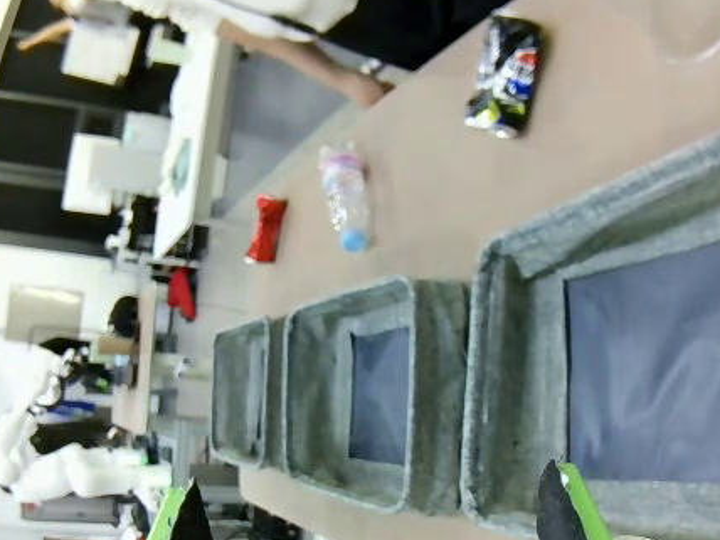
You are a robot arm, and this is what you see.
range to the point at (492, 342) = 46.9 cm
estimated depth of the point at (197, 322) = 490.1 cm
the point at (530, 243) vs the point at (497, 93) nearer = The point at (530, 243)
